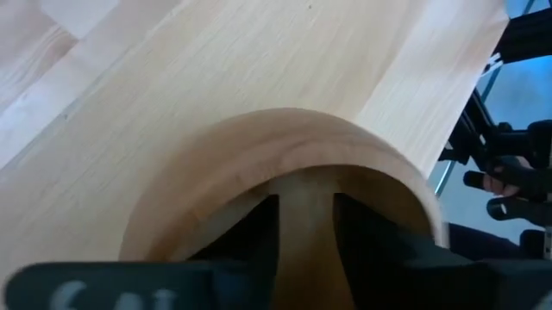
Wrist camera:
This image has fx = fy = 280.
- Along the viewing direction, how far away is the surface at 266,21?
- about 13.1 cm
- Along the viewing direction, how far away is the surface at 366,114?
- about 17.3 cm
- Along the viewing direction, how far away is the surface at 134,105?
- about 10.6 cm
- Along the viewing direction, how far away is the surface at 142,194?
- about 10.9 cm
- Along the viewing direction, how far away is the surface at 442,46?
- about 20.7 cm
- Along the viewing direction, how far away is the surface at 76,34?
- about 21.1 cm
- Estimate the distance between the camera and the surface at 32,160.
- about 9.2 cm
- What's the distance between the surface at 134,105 and the surface at 76,34?
- about 16.3 cm
